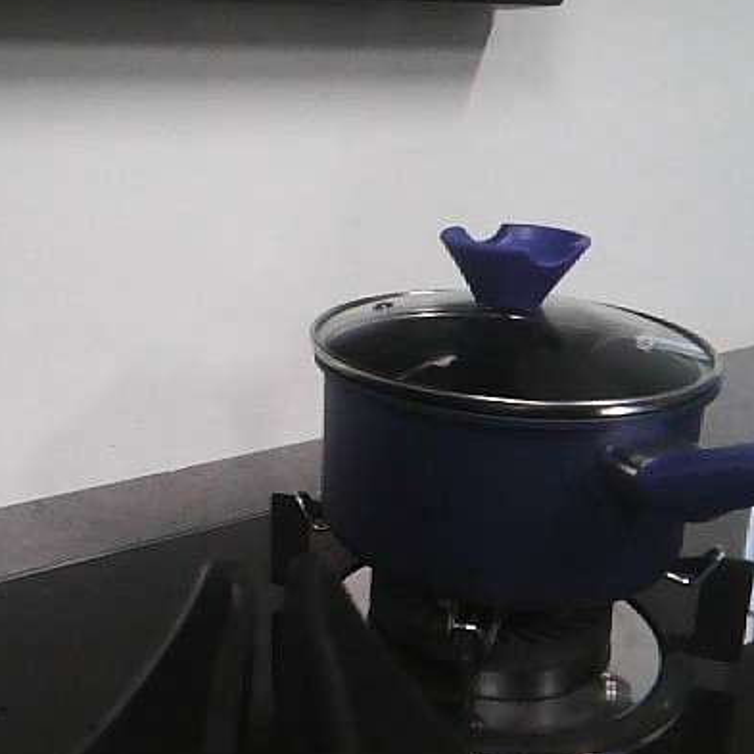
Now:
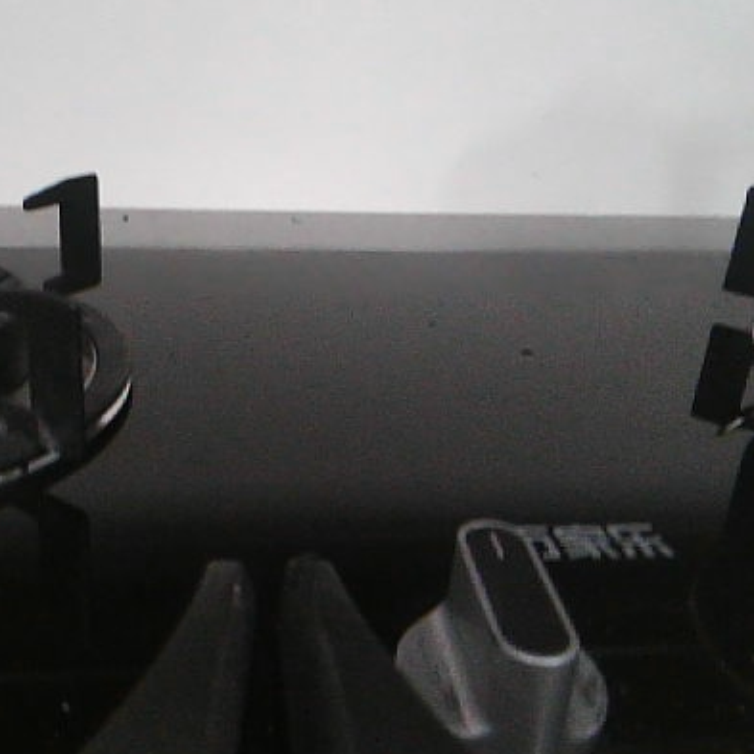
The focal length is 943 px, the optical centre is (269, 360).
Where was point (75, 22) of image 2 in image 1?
out of view
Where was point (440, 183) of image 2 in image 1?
[21, 475]
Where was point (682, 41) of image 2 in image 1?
[215, 311]
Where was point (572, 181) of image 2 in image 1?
[149, 444]
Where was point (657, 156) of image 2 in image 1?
[218, 407]
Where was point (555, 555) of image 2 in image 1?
out of view
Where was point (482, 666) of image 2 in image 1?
out of view
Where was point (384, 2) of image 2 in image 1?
out of view
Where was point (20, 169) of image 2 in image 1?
out of view
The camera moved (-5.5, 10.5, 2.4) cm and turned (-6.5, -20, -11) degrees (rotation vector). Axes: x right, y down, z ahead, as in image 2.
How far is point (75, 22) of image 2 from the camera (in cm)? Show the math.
Match in image 1: out of view, so can't triangulate
Depth by eye ≈ 53.9 cm
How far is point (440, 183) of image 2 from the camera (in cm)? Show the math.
Match in image 1: (21, 475)
Lens distortion: small
Without the rotation = (21, 475) rotated by (6.5, 20, 11) degrees = (348, 349)
Disparity in y = 349 - 183 = 166 px
Pixels from centre = 349 - 360 = -11 px
Depth = (focal length * move down - pixels from centre * move ahead) / disparity = (943 * 10.5 - (-11) * 2.4) / 166 = (9901.5 - (-26.4)) / 166 = 9927.9 / 166 = 59.8 cm
